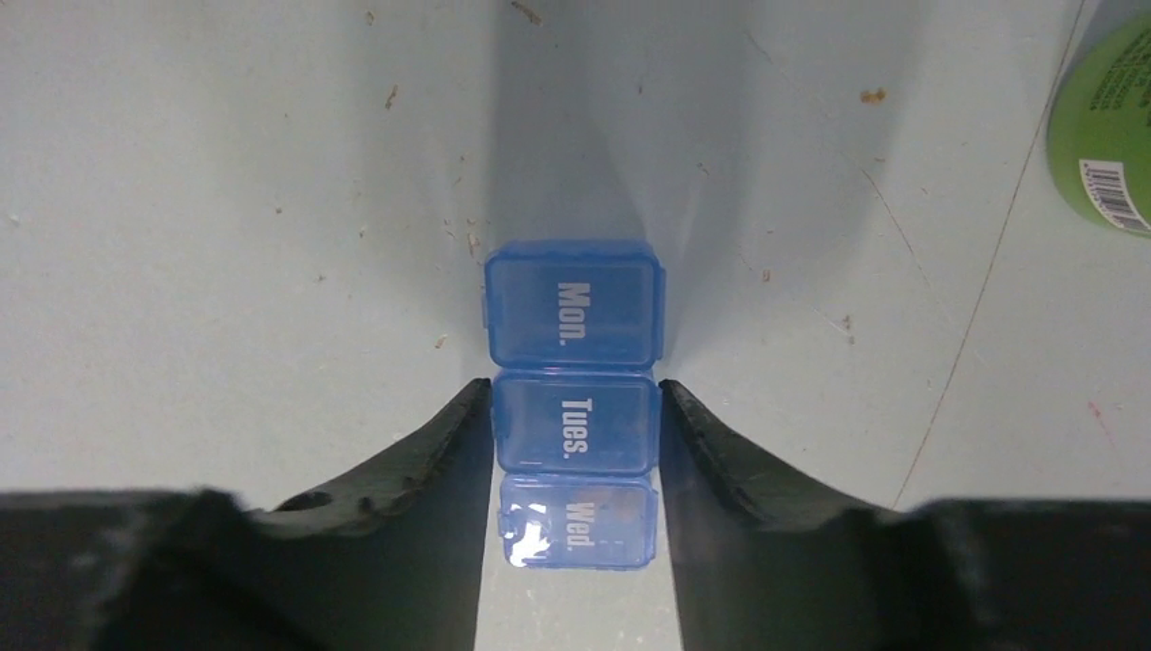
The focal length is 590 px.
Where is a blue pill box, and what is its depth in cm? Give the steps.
Location: (573, 294)
Endpoints: (485, 304), (663, 304)
Size in pixels = 663 - 485 = 178 px
Physical size: about 4.0 cm
Distance from the camera = focal length * physical size / size in pixels = 590 * 4.0 / 178 = 13.3 cm
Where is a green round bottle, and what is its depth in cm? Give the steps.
Location: (1101, 111)
Endpoints: (1099, 44), (1099, 221)
Size in pixels = 221 - 44 = 177 px
Physical size: about 3.8 cm
Distance from the camera = focal length * physical size / size in pixels = 590 * 3.8 / 177 = 12.7 cm
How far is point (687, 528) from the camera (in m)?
0.108
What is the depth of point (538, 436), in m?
0.141
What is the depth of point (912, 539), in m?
0.041
